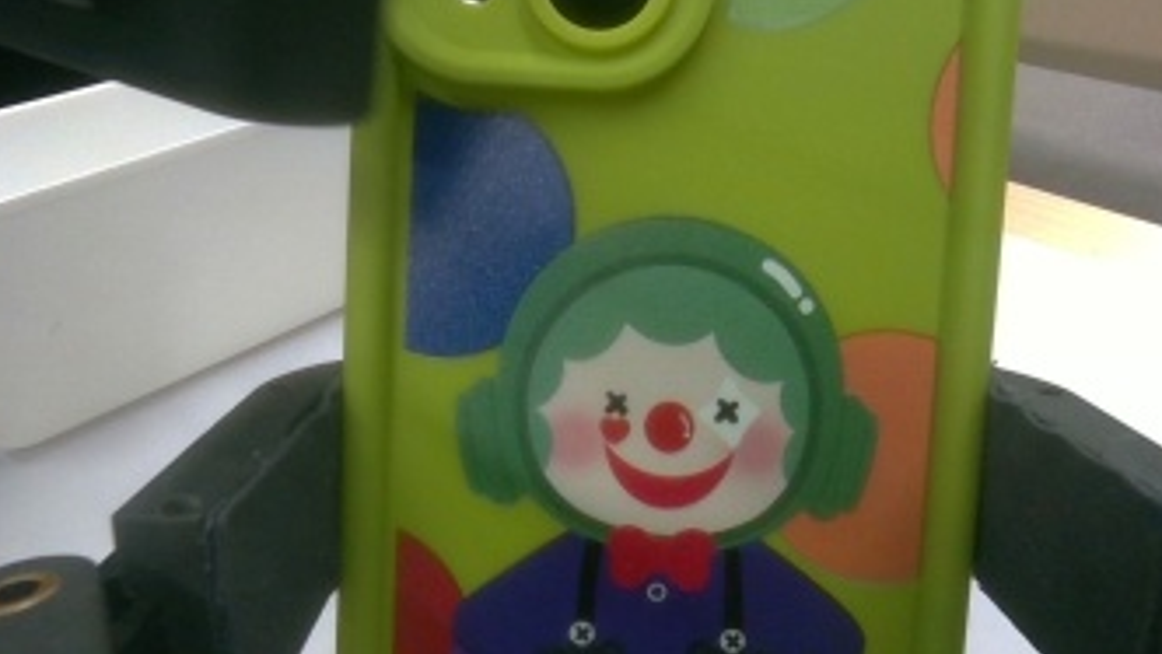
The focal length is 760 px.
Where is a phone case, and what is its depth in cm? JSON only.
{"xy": [680, 148], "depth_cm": 7.9}
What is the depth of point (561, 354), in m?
0.080
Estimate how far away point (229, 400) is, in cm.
30.1
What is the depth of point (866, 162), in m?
0.078
